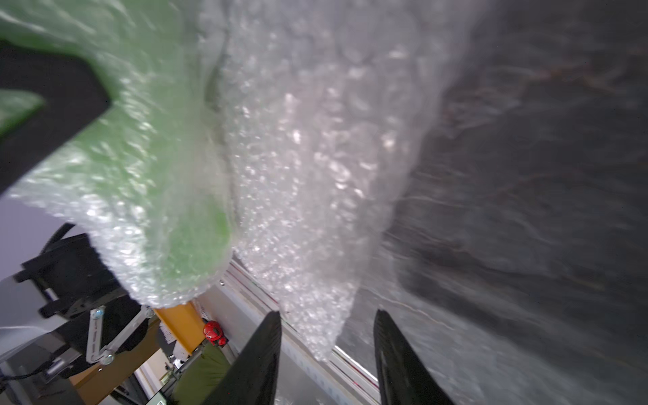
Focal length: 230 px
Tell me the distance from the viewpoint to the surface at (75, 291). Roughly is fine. Its depth is about 0.27 metres.
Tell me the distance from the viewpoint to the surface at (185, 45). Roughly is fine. Its depth is about 0.08 metres.
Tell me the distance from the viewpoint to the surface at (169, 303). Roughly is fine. Its depth is about 0.15 metres.
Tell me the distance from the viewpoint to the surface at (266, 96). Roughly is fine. Its depth is about 0.08 metres.
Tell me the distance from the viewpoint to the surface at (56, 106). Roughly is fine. Its depth is about 0.07 metres.
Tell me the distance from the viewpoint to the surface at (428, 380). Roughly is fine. Its depth is about 0.06 metres.
